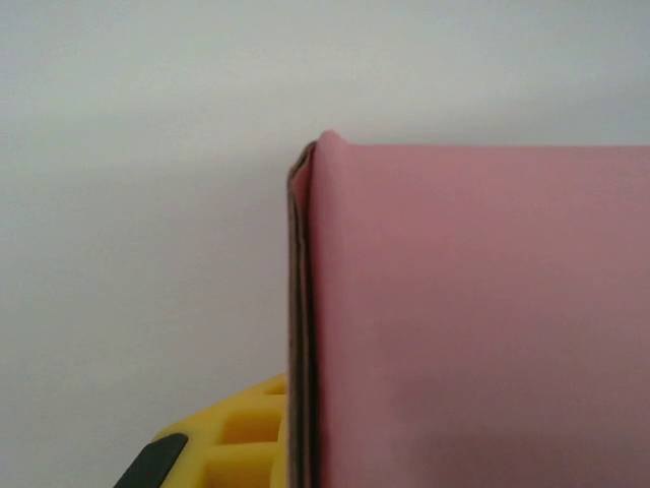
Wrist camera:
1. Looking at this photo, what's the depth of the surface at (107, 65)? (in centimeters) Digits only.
30.7
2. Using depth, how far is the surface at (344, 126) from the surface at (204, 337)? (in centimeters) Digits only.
19.4
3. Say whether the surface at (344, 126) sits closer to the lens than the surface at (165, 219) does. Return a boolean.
False
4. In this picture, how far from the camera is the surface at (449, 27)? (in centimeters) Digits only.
39.7
